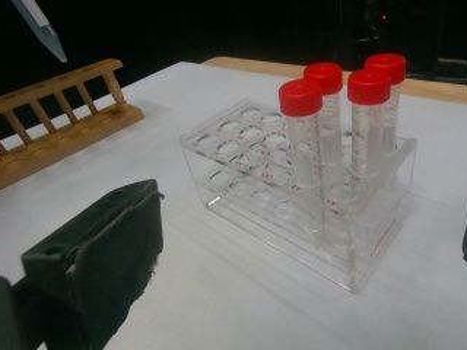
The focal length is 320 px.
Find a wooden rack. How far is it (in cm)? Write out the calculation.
Location: (16, 162)
Edge pixels: (25, 90), (59, 159)
Size in the image = √((59 − 25)² + (159 − 90)²) = 77 px
Actual size ≈ 8.7 cm
Depth = focal length × actual size / size in the image = 320 × 8.7 / 77 = 36.2 cm
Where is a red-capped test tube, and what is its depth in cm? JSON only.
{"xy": [369, 82], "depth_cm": 14.8}
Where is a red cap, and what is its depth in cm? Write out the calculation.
Location: (324, 72)
Edge pixels: (308, 78), (340, 78)
Size in the image = 340 − 308 = 32 px
Actual size ≈ 1.7 cm
Depth = focal length × actual size / size in the image = 320 × 1.7 / 32 = 17.0 cm
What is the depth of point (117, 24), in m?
1.113
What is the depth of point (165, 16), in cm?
127.1
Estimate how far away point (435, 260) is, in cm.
21.2
